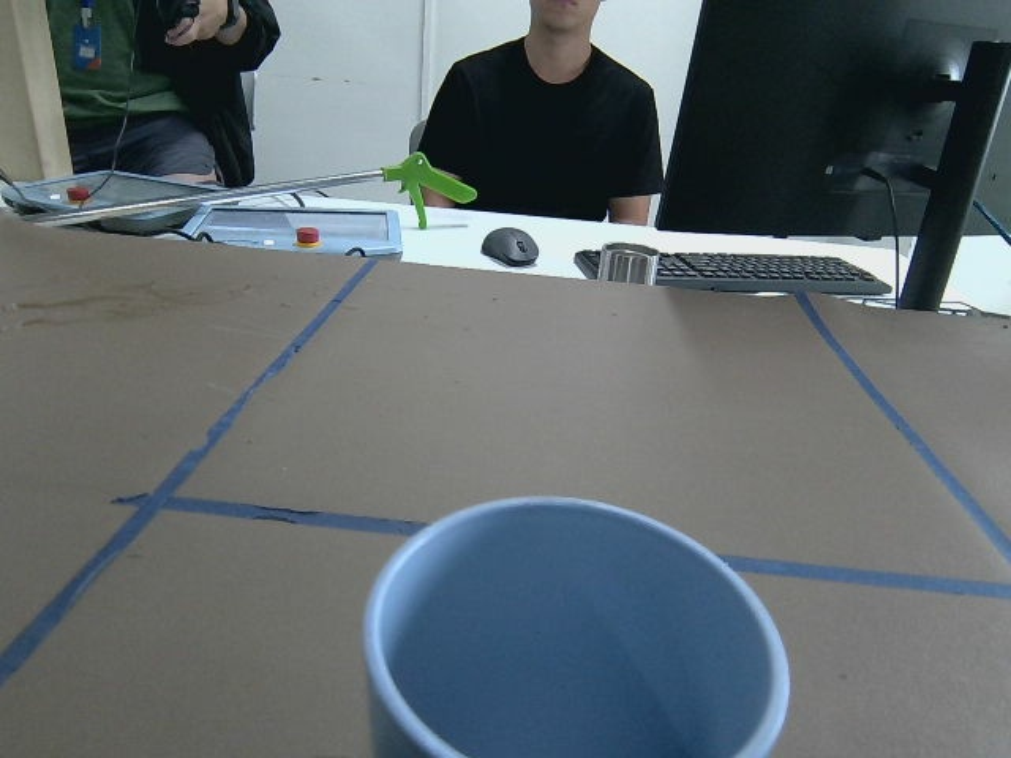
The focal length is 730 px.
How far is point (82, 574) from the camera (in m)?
0.284
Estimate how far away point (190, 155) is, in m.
1.540
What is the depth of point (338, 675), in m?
0.250
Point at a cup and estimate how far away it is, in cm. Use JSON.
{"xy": [542, 627], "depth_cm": 17.9}
